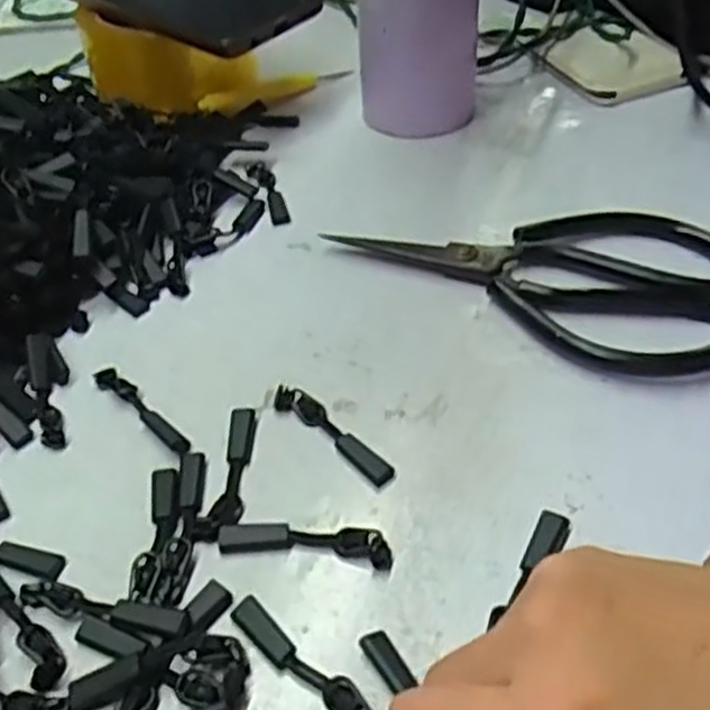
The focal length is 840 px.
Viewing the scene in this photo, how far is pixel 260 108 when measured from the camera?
1.575ft

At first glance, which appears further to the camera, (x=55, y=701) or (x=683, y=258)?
(x=683, y=258)

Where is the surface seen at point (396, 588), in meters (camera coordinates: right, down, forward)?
(0.013, 0.074, 0.270)

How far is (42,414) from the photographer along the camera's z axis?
0.32 metres

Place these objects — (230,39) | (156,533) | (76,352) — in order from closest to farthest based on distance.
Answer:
1. (156,533)
2. (76,352)
3. (230,39)

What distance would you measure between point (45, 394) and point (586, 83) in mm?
347

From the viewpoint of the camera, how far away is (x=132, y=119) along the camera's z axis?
1.488ft

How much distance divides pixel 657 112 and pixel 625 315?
168 millimetres

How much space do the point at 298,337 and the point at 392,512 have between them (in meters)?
0.10

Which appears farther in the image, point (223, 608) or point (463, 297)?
point (463, 297)

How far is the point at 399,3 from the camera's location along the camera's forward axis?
1.354 feet

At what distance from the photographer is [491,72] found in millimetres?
503

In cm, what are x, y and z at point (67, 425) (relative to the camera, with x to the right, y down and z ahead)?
(-11.3, 2.8, 32.5)

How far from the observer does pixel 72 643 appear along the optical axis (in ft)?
0.85

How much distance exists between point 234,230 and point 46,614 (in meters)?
0.21

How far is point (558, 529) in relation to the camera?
278 mm

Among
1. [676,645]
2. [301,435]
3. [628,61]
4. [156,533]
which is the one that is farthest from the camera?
[628,61]

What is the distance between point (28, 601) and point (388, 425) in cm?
13.8

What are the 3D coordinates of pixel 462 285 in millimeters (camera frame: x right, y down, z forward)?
(47, -31, 369)

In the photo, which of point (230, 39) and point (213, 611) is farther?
point (230, 39)

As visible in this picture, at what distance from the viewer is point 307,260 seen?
393 mm

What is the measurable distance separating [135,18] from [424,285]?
0.799ft

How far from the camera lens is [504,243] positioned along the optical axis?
1.282 ft
